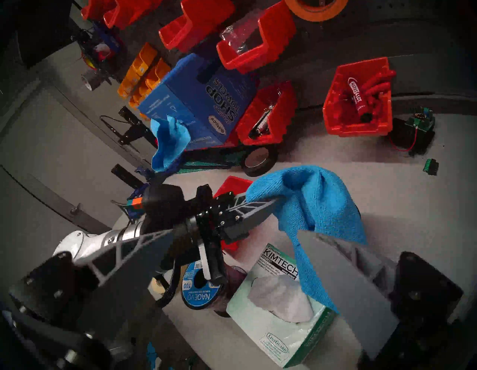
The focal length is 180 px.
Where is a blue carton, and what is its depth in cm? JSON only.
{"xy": [209, 97], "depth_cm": 38.1}
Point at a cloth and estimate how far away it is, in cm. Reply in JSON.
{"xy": [173, 136], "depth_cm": 39.4}
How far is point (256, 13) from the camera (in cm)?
30.5
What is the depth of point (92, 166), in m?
2.01
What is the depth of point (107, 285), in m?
0.06
